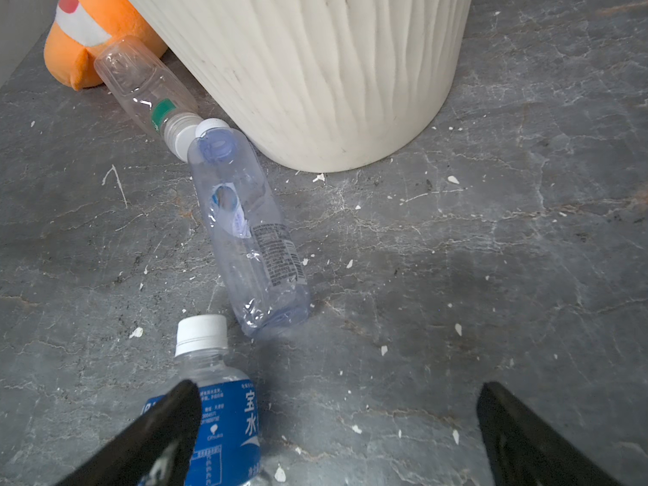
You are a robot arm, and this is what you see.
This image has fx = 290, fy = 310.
If I crop the image to keep only what lies left of the gripper, will the white bottle at 225,461 still be in the crop?
Answer:
Yes
If this photo were placed immediately to the left of another photo, would the white cap at 202,329 be closer to the join than to this photo's outer edge?
Answer:
No
Which side should I shove the white cap at 202,329 from, left or right, so it slides out of the frame across the closer side edge?
Answer:
Right
